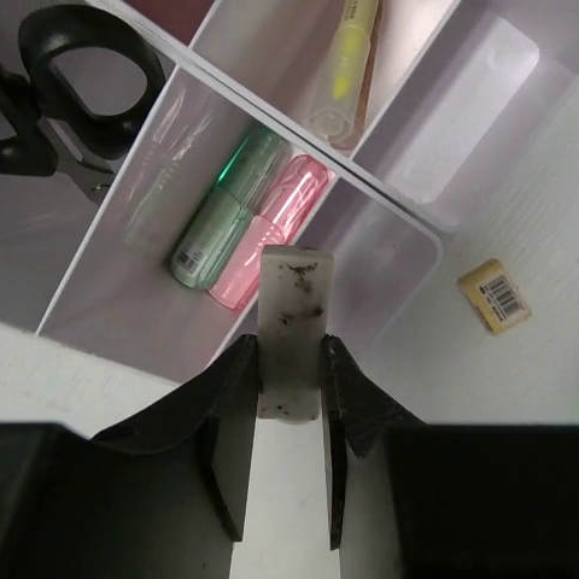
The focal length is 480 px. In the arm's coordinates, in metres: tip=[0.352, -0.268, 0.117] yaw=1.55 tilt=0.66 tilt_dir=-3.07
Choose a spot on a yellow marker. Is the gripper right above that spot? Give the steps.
Yellow marker: at (333, 117)
Going straight down, the gripper lands at: (289, 347)
Error right in the picture ≈ 0.013 m
Error up in the picture ≈ 0.069 m
Picture right, in the arm's axes = (cos(yaw), sin(yaw)) = (cos(1.55), sin(1.55)) = (0.021, 1.000)
Picture up, in the arm's axes = (-sin(yaw), cos(yaw)) = (-1.000, 0.021)
Move = error right × picture right + error up × picture up = 0.013 × (0.021, 1.000) + 0.069 × (-1.000, 0.021) = (-0.069, 0.014) m
Target = tip + move = (0.352, -0.268) + (-0.069, 0.014) = (0.283, -0.254) m
Distance to move = √((-0.069)² + 0.014²) = 0.070 m
Lined up (within 0.02 m)? 0.070 ≥ 0.02, so no
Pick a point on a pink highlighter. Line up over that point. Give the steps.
Pink highlighter: at (287, 204)
Going straight down, the gripper lands at: (289, 347)
Error right in the picture ≈ -0.011 m
Error up in the picture ≈ 0.041 m
Picture right, in the arm's axes = (cos(yaw), sin(yaw)) = (cos(1.55), sin(1.55)) = (0.021, 1.000)
Picture up, in the arm's axes = (-sin(yaw), cos(yaw)) = (-1.000, 0.021)
Move = error right × picture right + error up × picture up = -0.011 × (0.021, 1.000) + 0.041 × (-1.000, 0.021) = (-0.041, -0.010) m
Target = tip + move = (0.352, -0.268) + (-0.041, -0.010) = (0.311, -0.278) m
Distance to move = √((-0.041)² + (-0.010)²) = 0.042 m
Lined up before the move (within 0.02 m)? 0.042 ≥ 0.02, so no
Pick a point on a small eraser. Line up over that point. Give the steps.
Small eraser: at (489, 288)
Going straight down, the gripper lands at: (289, 347)
Error right in the picture ≈ 0.088 m
Error up in the picture ≈ 0.001 m
Picture right, in the arm's axes = (cos(yaw), sin(yaw)) = (cos(1.55), sin(1.55)) = (0.021, 1.000)
Picture up, in the arm's axes = (-sin(yaw), cos(yaw)) = (-1.000, 0.021)
Move = error right × picture right + error up × picture up = 0.088 × (0.021, 1.000) + 0.001 × (-1.000, 0.021) = (0.001, 0.088) m
Target = tip + move = (0.352, -0.268) + (0.001, 0.088) = (0.353, -0.180) m
Distance to move = √(0.001² + 0.088²) = 0.088 m
Lined up before the move (within 0.02 m)? 0.088 ≥ 0.02, so no
